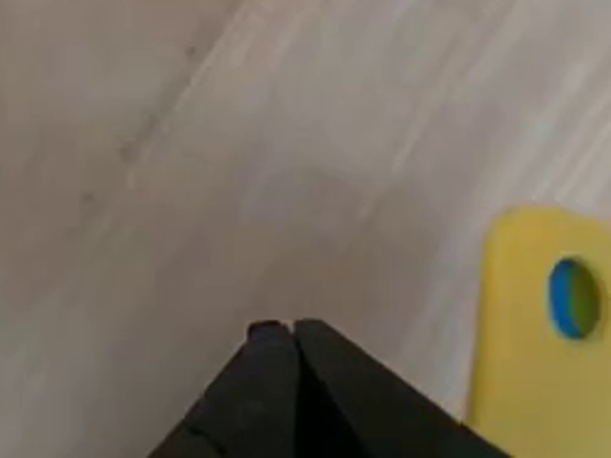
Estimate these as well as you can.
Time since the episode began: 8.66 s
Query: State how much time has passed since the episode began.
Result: 8.66 s
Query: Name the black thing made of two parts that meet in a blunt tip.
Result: Gripper fingers
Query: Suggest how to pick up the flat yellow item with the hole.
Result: Pinch it by its edge
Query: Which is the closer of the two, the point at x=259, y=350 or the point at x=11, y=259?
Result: The point at x=259, y=350
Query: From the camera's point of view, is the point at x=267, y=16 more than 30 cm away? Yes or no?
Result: No
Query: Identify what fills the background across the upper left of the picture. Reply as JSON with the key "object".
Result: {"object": "wood-grain surface"}
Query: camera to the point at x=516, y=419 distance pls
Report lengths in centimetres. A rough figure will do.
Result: 10 cm
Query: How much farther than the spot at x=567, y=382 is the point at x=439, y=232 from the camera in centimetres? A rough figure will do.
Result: 6 cm
